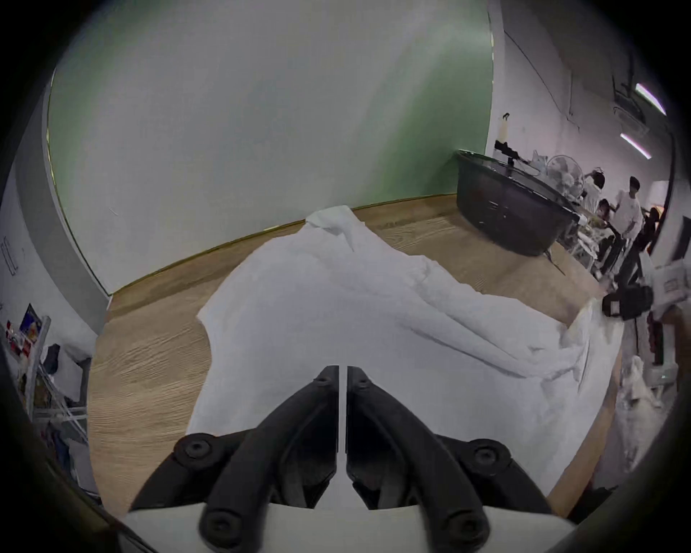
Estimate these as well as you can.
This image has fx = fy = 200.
I wonder if pixel (236,404) is further away from the camera than pixel (322,177).
(A) Yes
(B) No
B
Tell me the distance from the camera to pixel (296,314).
(A) 5.5 cm
(B) 23.5 cm
(C) 11.3 cm
B
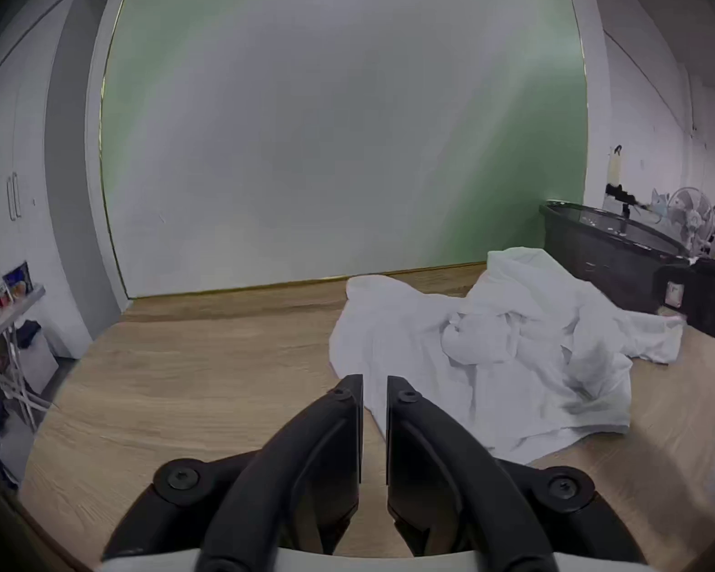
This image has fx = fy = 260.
I wonder if pixel (330,370) is further away from the camera than pixel (318,231).
(A) Yes
(B) No
B
Tell me the distance from the camera to pixel (253,112).
(A) 23.0 cm
(B) 32.3 cm
(C) 45.5 cm
(D) 16.3 cm
B
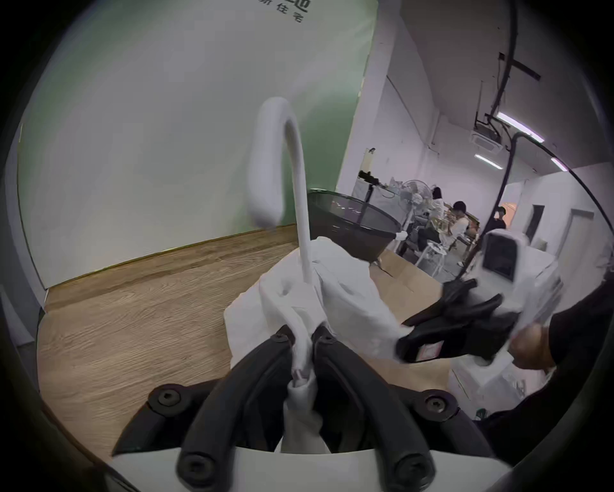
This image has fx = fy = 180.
I wonder if pixel (157,186) is further away from the camera than pixel (211,335).
(A) Yes
(B) No
A
Tell me the distance from the camera to pixel (244,155).
(A) 90.0 cm
(B) 30.9 cm
(C) 44.1 cm
(D) 63.0 cm
C
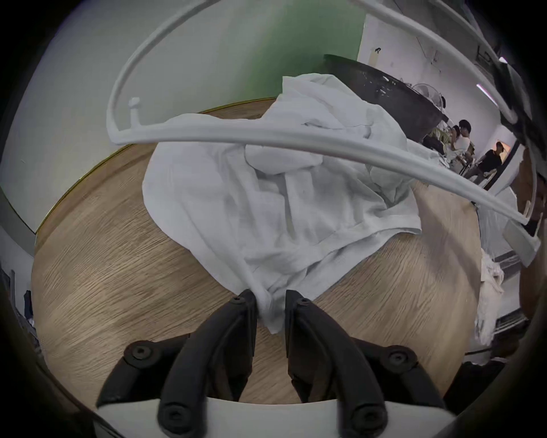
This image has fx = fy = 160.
I wonder if pixel (257,312) is further away from the camera than pixel (316,327).
(A) Yes
(B) No
A
Tell me the distance from the camera to pixel (340,190).
(A) 16.3 cm
(B) 10.1 cm
A
